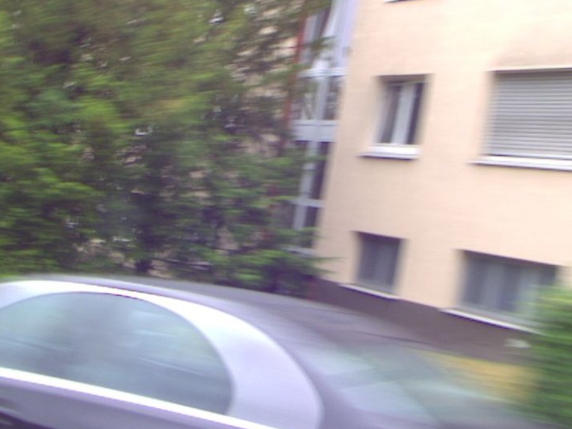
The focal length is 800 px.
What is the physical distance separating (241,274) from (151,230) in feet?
4.80

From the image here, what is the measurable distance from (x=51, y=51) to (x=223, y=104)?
3.35 meters

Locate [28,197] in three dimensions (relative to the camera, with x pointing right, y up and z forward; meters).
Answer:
(-3.27, 0.20, 10.15)

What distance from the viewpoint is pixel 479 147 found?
12.9m

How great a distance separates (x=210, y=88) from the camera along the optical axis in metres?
12.1

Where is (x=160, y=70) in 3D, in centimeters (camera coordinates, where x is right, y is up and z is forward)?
(-151, 165, 971)

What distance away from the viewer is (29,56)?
1092 cm

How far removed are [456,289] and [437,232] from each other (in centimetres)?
98

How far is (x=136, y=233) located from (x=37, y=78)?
2.65 m

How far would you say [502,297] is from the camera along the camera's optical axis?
1225cm

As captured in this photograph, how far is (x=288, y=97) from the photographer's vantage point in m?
13.6

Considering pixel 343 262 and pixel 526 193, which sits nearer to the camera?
pixel 526 193

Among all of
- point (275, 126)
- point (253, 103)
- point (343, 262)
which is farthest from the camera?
point (343, 262)

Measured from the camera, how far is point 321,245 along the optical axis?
1517 cm

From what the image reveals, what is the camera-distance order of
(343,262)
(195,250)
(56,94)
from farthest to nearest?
(343,262), (195,250), (56,94)

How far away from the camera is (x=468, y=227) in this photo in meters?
12.7

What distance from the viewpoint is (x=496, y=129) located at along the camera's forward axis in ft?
42.1

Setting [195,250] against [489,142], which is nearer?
[195,250]

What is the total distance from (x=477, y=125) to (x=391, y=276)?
9.59 ft

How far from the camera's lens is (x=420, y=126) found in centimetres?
1650

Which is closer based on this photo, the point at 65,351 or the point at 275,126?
the point at 65,351

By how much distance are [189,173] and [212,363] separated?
29.8ft

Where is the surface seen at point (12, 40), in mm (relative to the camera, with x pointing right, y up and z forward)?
(-3077, 1869, 9135)
